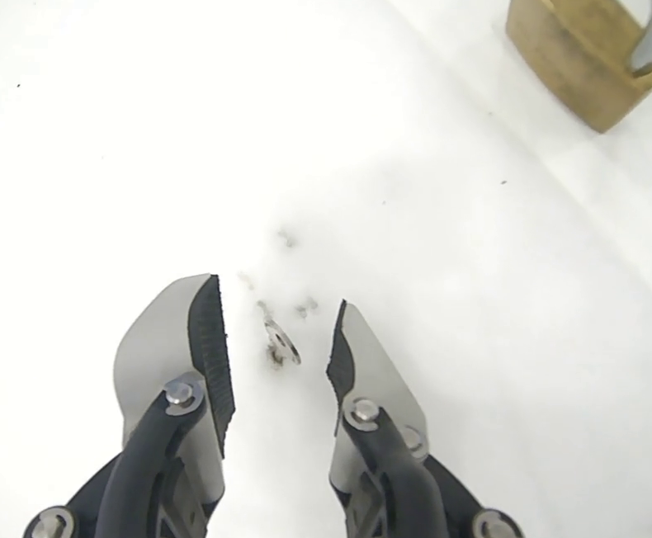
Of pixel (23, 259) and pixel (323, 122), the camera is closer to pixel (323, 122).
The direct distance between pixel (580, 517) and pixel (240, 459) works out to 0.126 metres.
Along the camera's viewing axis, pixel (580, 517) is 0.125 metres out.
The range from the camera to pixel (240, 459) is 0.161 metres.
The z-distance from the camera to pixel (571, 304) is 0.128 metres.
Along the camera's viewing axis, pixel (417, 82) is 0.142 metres out.
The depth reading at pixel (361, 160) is 0.147 metres.
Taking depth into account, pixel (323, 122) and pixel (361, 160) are 0.021 metres apart.
